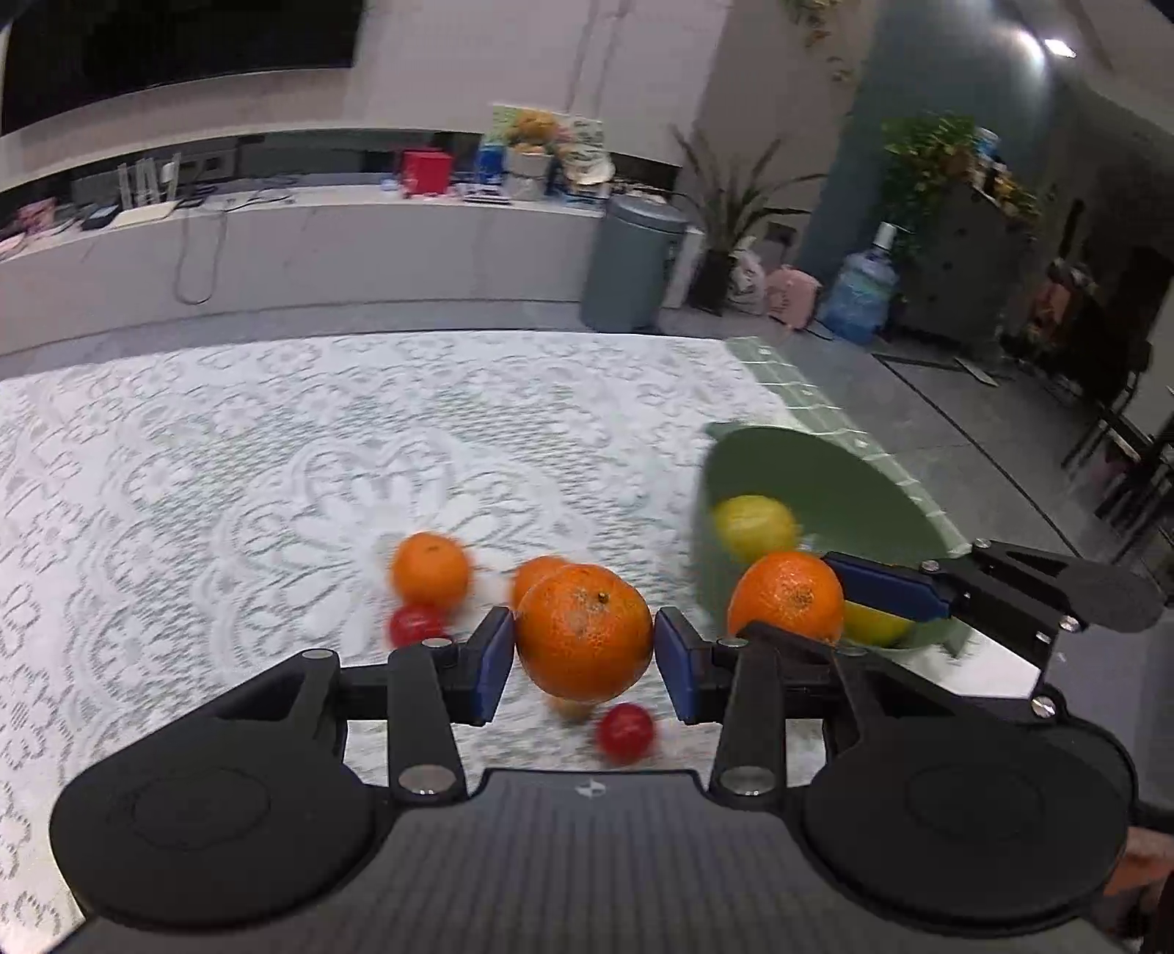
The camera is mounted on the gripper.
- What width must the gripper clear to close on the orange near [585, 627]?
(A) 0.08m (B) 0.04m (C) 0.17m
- (B) 0.04m
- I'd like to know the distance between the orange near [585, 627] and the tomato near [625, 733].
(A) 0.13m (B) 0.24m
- (A) 0.13m
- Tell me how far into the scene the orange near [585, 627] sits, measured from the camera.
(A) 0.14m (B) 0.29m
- (A) 0.14m
